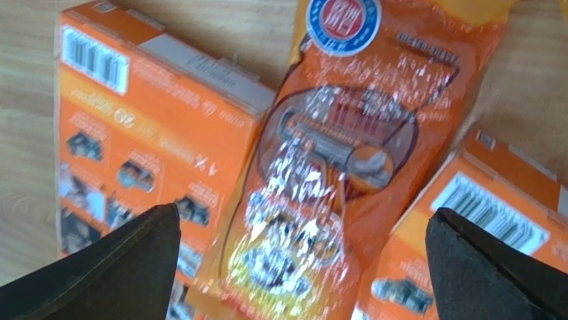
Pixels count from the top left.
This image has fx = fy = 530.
The camera is separated from the spot at pixel (412, 265) by 7.9 inches.
How much farther the spot at pixel (19, 51) is than the small orange bag at (345, 167) from the camera: 4.1 inches.
The distance between the lens and the spot at pixel (306, 5) is 7.1 inches.
The photo places the spot at pixel (267, 40) at a depth of 8.4 inches.
Comparing how far the spot at pixel (166, 4) and the spot at pixel (292, 121) are from the camera, the nearer is the spot at pixel (292, 121).
Along the camera's viewing axis, the spot at pixel (329, 231) is 7.7 inches out.
Between the spot at pixel (166, 4) and the small orange bag at (345, 167), the distance is 4.2 inches.
